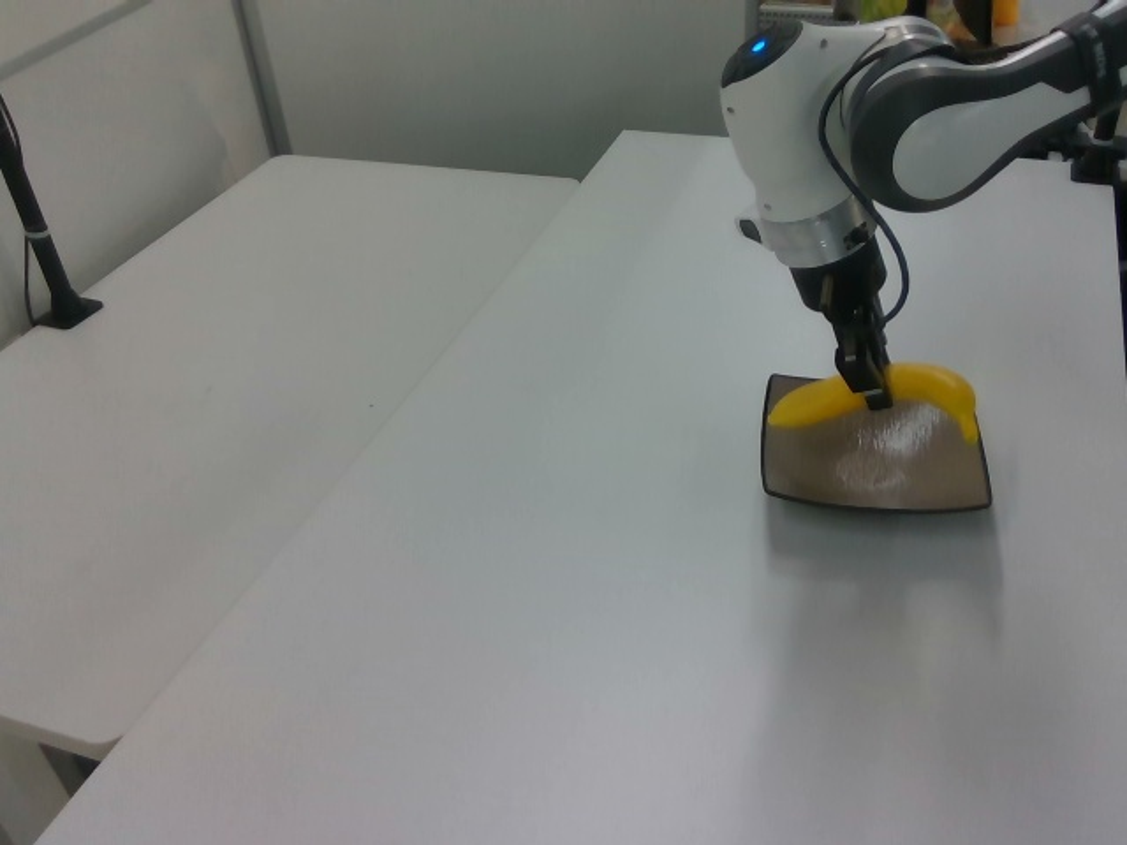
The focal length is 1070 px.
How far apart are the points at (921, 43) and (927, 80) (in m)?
0.072
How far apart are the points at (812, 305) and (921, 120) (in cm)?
23.6
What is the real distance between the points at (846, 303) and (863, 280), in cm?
2.4
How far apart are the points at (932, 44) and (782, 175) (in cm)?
13.9
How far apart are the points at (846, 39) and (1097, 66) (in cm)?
17.7
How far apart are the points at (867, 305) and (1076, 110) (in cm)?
26.8
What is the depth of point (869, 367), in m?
0.924
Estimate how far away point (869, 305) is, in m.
0.965
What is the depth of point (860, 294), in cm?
91.1
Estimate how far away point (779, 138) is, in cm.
81.8
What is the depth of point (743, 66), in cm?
81.2
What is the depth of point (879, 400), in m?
0.986
